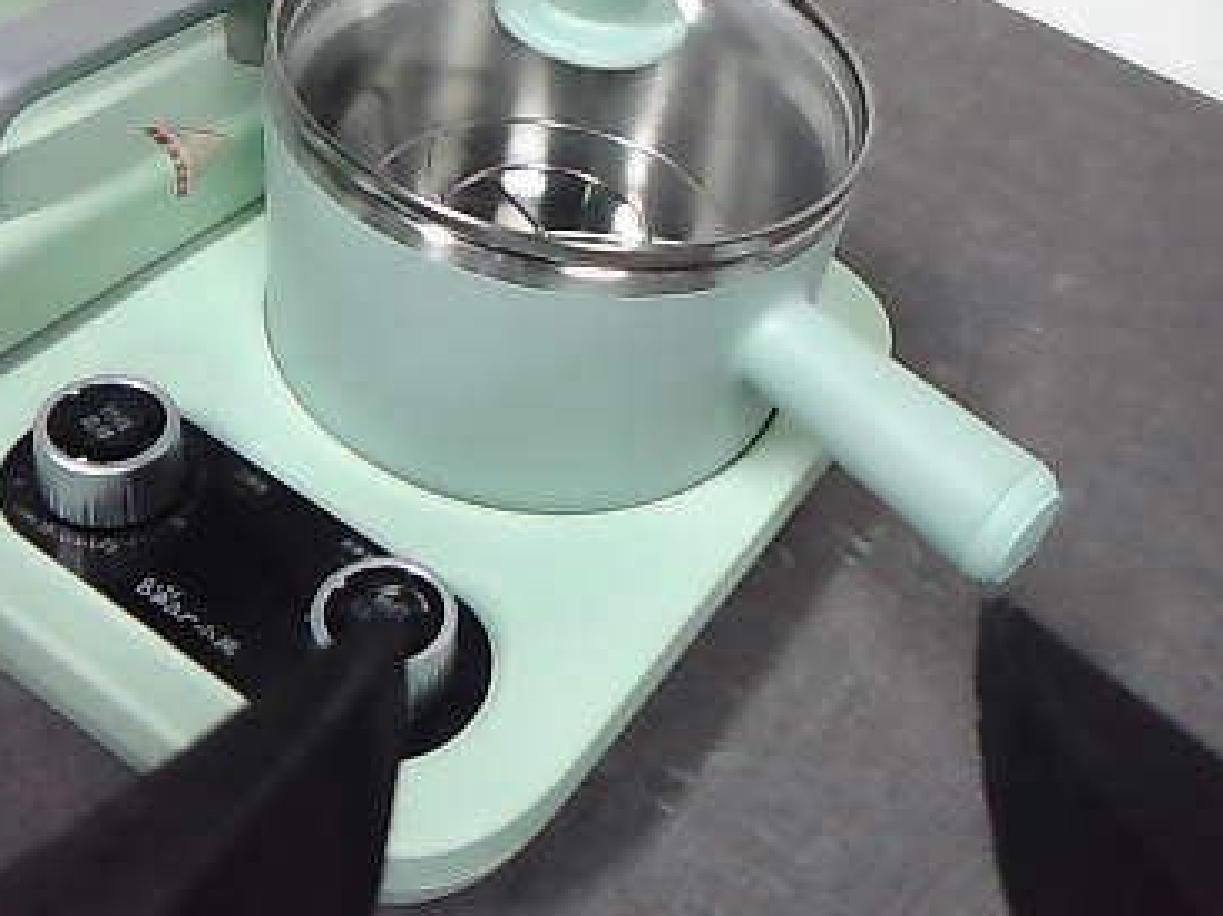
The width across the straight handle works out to 1.1 inches.
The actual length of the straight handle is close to 3.3 inches.
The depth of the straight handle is 14.0 inches.
